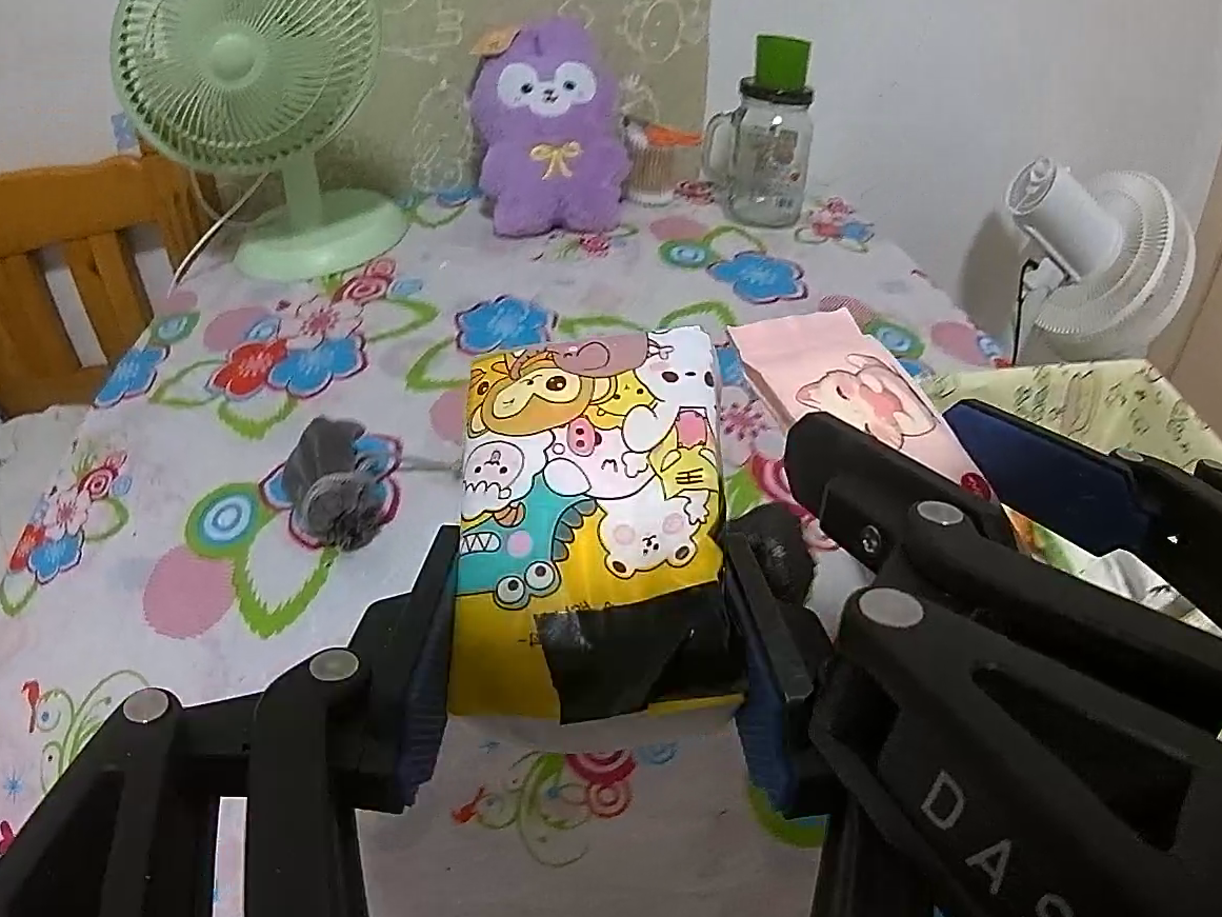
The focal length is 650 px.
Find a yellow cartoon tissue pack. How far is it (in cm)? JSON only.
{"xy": [594, 485], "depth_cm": 10.8}
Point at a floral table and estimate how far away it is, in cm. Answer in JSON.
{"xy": [181, 591], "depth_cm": 27.3}
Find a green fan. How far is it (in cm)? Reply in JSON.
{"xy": [249, 64], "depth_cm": 37.5}
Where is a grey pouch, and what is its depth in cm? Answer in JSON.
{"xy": [336, 498], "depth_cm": 28.6}
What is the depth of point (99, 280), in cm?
63.7
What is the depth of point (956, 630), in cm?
5.5
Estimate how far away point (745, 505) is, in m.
0.330
